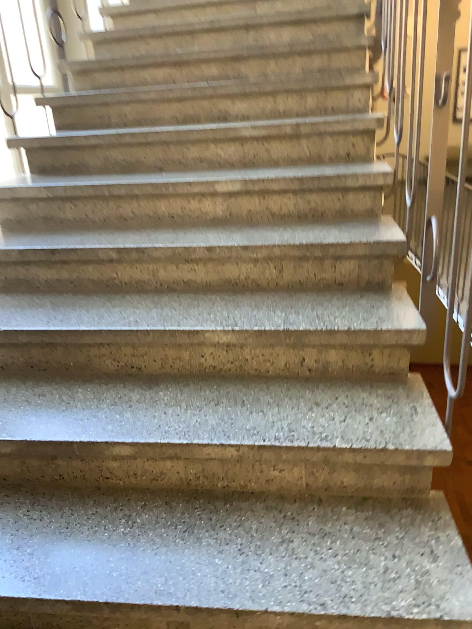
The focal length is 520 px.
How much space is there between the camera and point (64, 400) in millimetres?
1475

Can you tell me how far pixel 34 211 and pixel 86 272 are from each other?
47 cm

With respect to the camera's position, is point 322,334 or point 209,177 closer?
point 322,334

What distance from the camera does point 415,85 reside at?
61.1 inches

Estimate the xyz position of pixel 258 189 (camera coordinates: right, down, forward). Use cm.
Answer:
(9, -44, 195)

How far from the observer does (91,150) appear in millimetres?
2273

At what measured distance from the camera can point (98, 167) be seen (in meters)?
2.27

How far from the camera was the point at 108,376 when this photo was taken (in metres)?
1.59

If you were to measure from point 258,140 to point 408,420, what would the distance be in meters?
1.40

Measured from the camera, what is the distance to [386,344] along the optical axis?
145cm

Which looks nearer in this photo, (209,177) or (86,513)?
(86,513)

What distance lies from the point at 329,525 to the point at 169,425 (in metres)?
0.45

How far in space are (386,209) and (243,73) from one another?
3.70 ft

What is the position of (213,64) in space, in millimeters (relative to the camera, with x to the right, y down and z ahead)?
(-105, -1216, 2611)

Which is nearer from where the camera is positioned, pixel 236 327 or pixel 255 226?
pixel 236 327

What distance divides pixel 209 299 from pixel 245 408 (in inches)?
16.3

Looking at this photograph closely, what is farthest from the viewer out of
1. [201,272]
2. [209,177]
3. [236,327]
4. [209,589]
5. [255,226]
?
[209,177]

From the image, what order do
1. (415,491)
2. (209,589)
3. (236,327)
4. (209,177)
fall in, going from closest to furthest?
(209,589) → (415,491) → (236,327) → (209,177)

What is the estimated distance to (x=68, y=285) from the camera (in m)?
1.88

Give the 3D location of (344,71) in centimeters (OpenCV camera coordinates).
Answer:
(50, -109, 241)

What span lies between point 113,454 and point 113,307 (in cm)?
48

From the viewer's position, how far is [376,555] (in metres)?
1.11

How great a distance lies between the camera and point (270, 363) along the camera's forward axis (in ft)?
4.99
